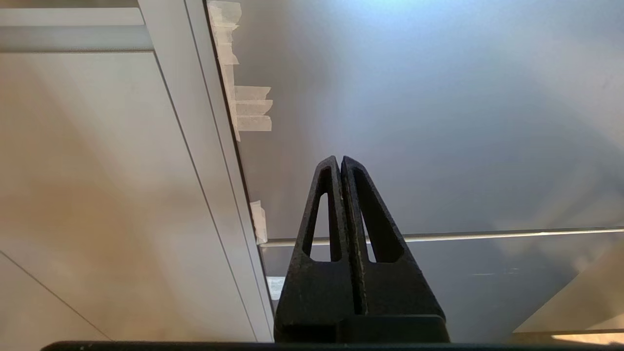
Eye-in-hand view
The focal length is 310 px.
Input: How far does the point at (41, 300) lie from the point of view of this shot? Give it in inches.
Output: 26.8 in
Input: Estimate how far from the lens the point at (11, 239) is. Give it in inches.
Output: 21.8 in
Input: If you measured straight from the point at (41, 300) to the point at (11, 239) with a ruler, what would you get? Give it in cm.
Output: 21.3 cm
